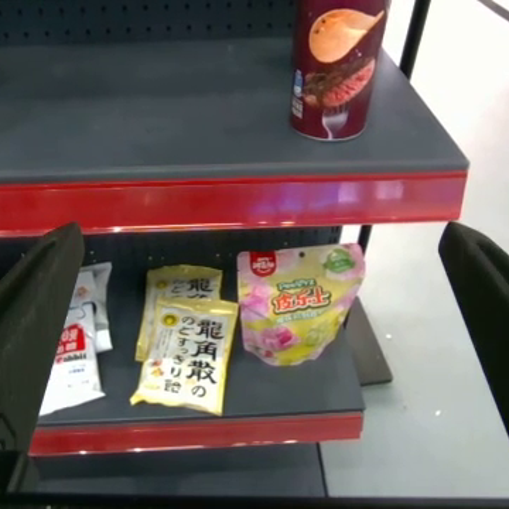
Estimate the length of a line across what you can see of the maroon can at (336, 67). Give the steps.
Physical size ≈ 6.2 cm
Edges: (293, 63), (373, 72)
Size in the image = √((373 − 293)² + (72 − 63)²) = 81 px
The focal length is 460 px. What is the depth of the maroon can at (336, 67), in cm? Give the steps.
Depth = focal length × physical size / size in the image = 460 × 6.2 / 81 = 35.2 cm
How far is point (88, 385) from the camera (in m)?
0.688
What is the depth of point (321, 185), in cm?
36.0
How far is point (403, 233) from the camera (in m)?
1.753
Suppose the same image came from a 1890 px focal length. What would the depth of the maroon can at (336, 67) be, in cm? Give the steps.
Depth = focal length × physical size / size in the image = 1890 × 6.2 / 81 = 144.7 cm
